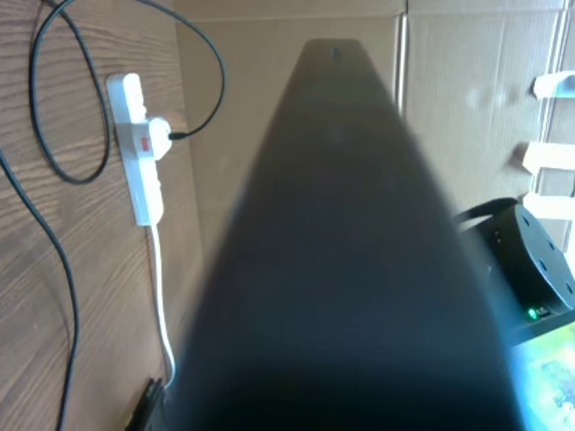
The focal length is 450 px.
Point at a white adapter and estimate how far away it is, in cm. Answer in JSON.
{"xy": [144, 134], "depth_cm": 58.5}
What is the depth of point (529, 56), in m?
0.89
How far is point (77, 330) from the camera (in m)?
0.48
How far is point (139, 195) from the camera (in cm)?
63.8
